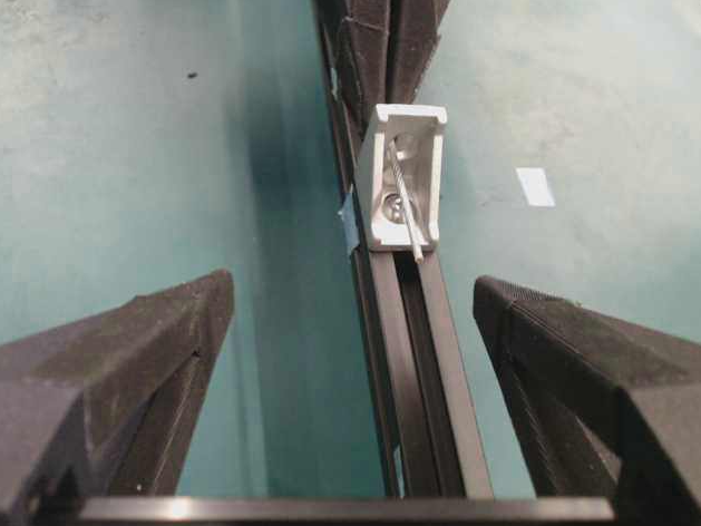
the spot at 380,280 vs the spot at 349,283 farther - The spot at 349,283.
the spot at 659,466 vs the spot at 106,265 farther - The spot at 106,265.
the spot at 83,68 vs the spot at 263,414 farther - The spot at 83,68.
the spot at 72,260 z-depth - 21.0cm.
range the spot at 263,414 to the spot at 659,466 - 12.4cm.
